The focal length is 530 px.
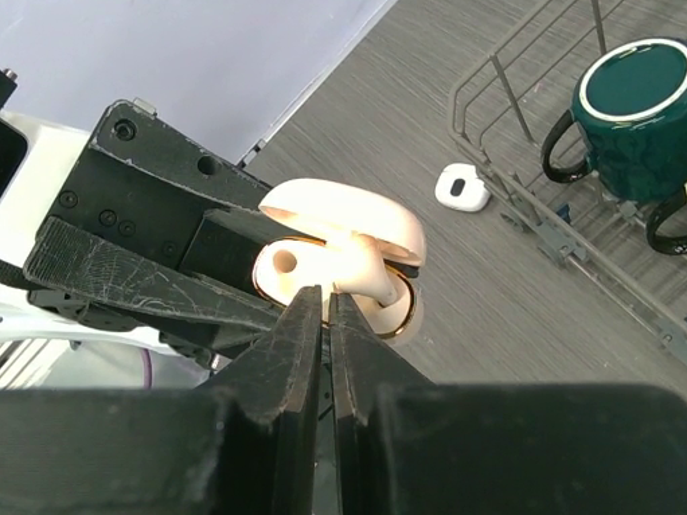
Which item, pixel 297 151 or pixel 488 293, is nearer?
pixel 488 293

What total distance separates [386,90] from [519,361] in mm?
344

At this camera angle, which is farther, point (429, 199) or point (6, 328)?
point (429, 199)

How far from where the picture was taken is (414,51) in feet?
2.01

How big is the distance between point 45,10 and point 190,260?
0.47 m

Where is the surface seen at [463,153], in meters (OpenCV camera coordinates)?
(0.119, -0.103, 0.524)

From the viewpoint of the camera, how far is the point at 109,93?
2.008ft

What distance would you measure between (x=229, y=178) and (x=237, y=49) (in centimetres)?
54.3

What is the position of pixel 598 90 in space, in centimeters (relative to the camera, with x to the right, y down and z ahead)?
(17.4, -11.4, 35.7)

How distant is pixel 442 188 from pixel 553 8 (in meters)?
0.23

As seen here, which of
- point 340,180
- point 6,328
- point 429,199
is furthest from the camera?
point 340,180

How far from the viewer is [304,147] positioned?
0.65m

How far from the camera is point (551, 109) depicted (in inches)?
19.75

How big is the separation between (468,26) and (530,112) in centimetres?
14.5

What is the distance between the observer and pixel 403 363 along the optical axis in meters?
0.09

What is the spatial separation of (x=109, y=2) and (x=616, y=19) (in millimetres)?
518

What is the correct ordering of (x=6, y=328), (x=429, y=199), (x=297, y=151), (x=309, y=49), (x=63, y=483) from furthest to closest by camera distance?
(x=309, y=49) → (x=297, y=151) → (x=429, y=199) → (x=6, y=328) → (x=63, y=483)

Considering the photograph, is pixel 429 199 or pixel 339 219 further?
pixel 429 199

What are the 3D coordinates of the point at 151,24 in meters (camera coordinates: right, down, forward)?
(-0.221, -0.267, 0.587)

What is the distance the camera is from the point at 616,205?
0.41 metres

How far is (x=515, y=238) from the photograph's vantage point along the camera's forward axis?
18.81 inches

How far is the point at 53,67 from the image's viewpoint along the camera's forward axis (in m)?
0.56

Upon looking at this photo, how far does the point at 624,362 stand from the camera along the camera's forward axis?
1.326ft
